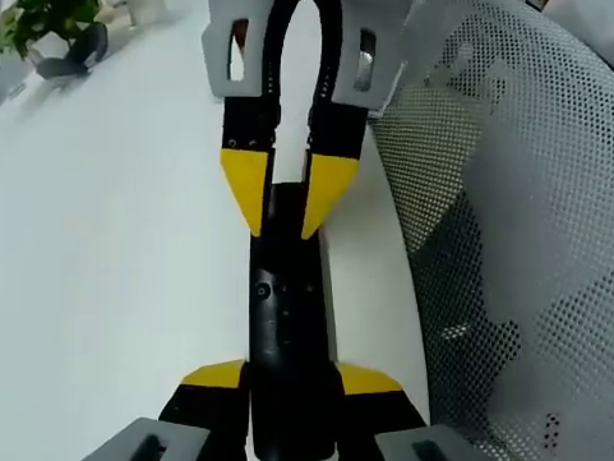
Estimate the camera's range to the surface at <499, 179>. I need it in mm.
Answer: 146 mm
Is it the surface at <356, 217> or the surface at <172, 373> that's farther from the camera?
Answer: the surface at <356, 217>
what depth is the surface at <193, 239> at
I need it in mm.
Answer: 174 mm
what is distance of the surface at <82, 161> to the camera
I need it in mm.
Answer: 209 mm
